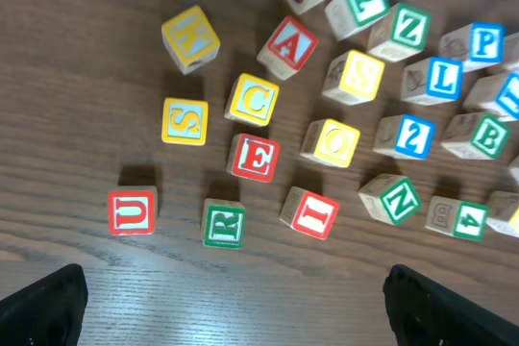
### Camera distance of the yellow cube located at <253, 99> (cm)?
Approximately 21.9cm.

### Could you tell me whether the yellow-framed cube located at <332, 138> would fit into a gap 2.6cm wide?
No.

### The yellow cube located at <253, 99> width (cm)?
Approximately 3.2cm.

